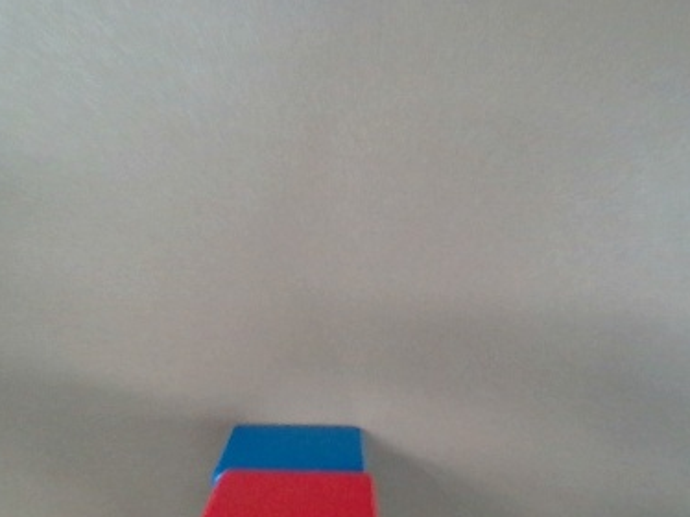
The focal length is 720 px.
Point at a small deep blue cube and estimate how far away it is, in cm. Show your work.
Location: (286, 447)
Edges: (220, 454), (362, 444)
Span in the image = sqrt((362 - 220)^2 + (454 - 444)^2) = 142 px
Real span: about 5.0 cm
Distance from the camera = focal length * real span / span in the image = 720 * 5.0 / 142 = 25.4 cm
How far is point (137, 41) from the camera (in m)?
0.244
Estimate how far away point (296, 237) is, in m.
0.259
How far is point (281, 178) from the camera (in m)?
0.255
